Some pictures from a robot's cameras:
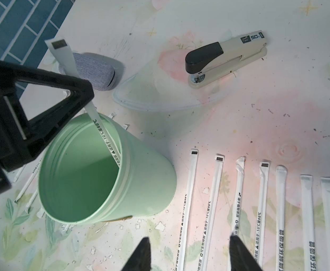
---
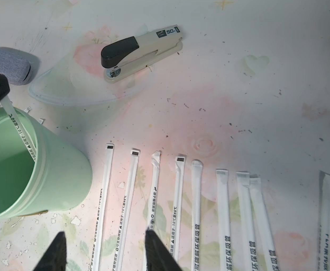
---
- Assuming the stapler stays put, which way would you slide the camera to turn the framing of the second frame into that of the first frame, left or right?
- left
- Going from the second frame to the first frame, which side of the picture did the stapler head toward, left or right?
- right
